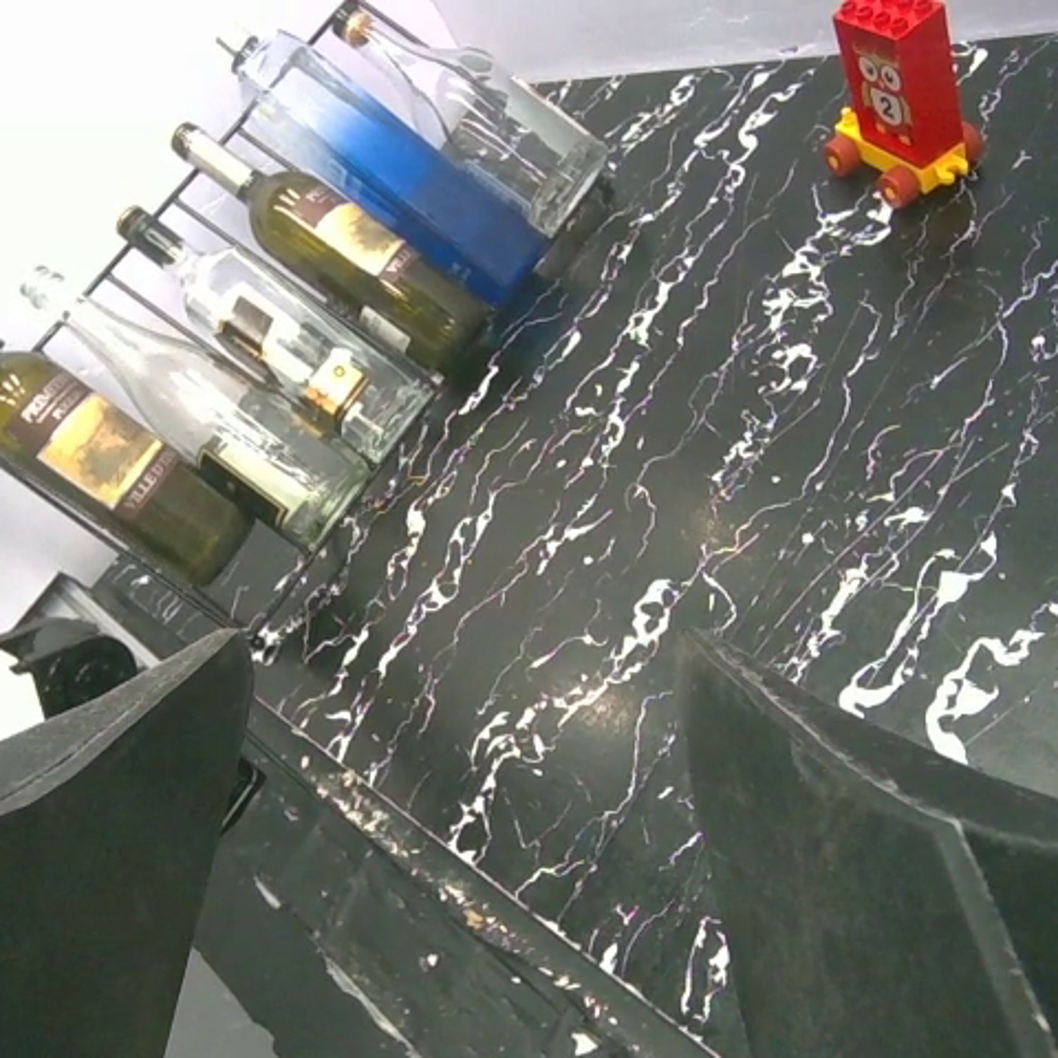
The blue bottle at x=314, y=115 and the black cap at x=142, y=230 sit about 6.5 inches from each other.
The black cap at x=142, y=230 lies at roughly 26.6 inches from the camera.
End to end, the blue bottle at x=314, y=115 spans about 11.6 inches.
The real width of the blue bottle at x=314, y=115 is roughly 3.0 inches.
